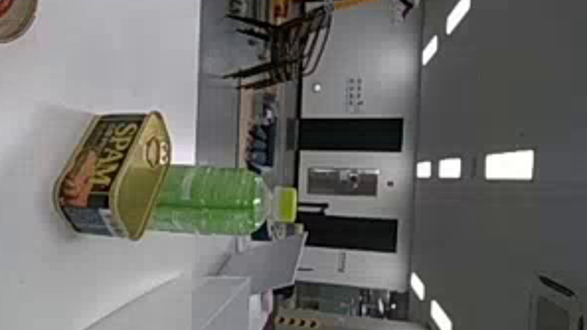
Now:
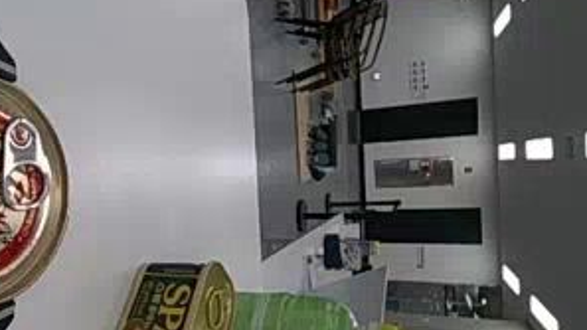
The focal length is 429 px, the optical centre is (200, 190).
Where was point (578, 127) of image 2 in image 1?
[482, 150]
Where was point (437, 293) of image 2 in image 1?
[354, 297]
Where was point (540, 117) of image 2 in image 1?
[454, 139]
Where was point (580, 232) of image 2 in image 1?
[475, 243]
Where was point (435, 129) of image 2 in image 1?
[365, 143]
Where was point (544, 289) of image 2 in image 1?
[443, 294]
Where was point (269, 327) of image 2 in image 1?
[196, 183]
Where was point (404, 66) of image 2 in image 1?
[342, 81]
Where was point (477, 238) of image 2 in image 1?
[392, 246]
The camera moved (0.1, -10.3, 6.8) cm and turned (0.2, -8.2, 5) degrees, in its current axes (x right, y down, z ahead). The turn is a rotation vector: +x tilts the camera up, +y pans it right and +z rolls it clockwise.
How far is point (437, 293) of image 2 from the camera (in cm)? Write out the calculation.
Same point in image 1: (354, 297)
Lens distortion: small
Corrected for the turn = (354, 297) rotated by (-0.2, 8.2, -5) degrees = (437, 288)
Shift in y = 288 − 293 = -5 px, too small to triangulate
Depth ≈ 733.7 cm
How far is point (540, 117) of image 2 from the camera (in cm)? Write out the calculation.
Same point in image 1: (454, 139)
Lens distortion: small
Corrected for the turn = (454, 139) rotated by (-0.2, 8.2, -5) degrees = (539, 108)
Shift in y = 108 − 117 = -9 px, too small to triangulate
Depth ≈ 522.8 cm
